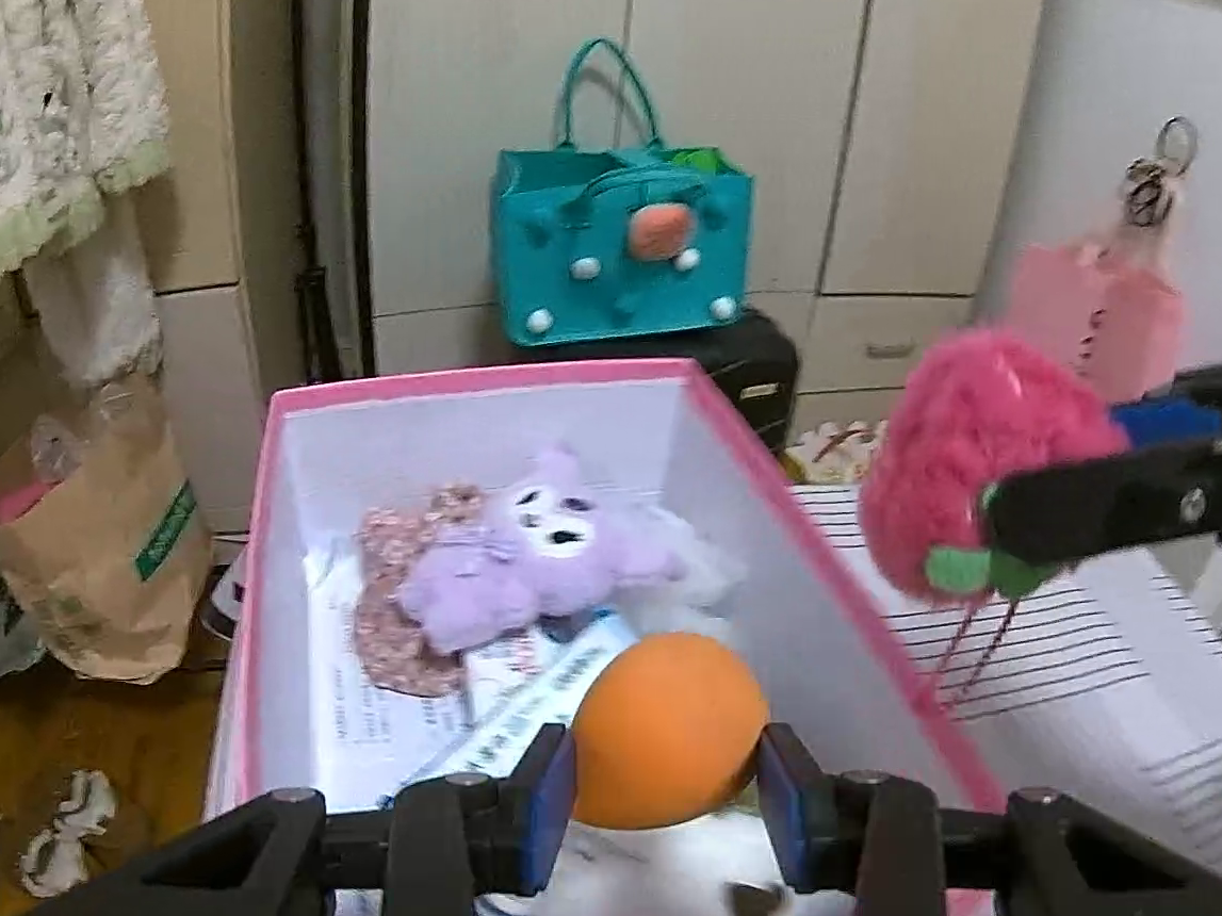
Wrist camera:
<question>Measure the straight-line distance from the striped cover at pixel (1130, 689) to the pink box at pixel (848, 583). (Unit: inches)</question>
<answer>10 in</answer>
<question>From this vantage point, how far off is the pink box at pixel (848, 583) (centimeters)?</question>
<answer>The depth is 28 cm.</answer>
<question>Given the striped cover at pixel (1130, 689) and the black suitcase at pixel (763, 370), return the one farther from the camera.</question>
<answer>Looks like the black suitcase.</answer>
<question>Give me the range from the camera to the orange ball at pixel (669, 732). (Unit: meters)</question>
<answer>0.15 m or so.</answer>
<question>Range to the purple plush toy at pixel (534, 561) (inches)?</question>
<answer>13 in from the camera.</answer>
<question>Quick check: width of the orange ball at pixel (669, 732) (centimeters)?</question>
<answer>4 cm or so.</answer>
